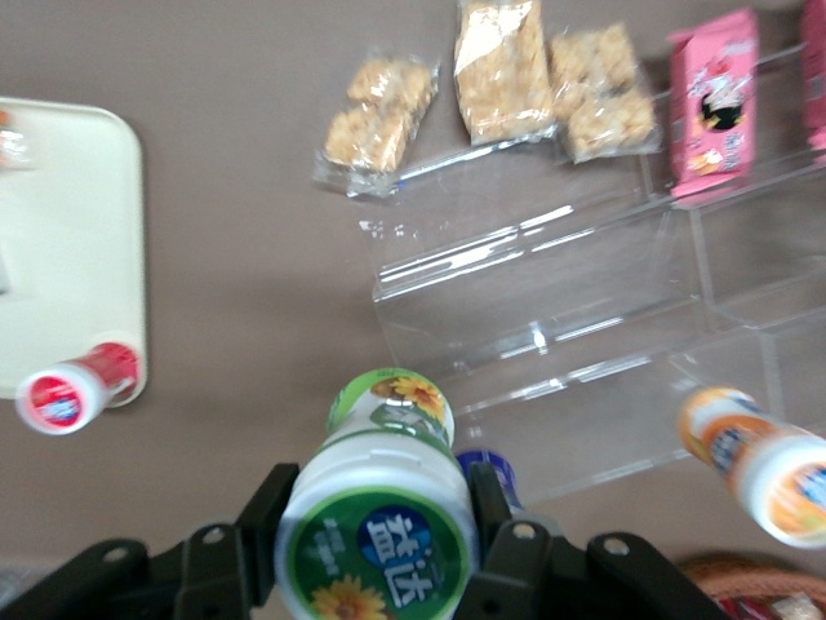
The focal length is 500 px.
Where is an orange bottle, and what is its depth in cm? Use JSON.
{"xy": [762, 461], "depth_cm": 24.8}
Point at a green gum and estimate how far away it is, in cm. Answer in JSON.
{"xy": [377, 527], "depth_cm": 12.1}
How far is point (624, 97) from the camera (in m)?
0.38
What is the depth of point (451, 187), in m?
0.43
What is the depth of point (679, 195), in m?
0.39
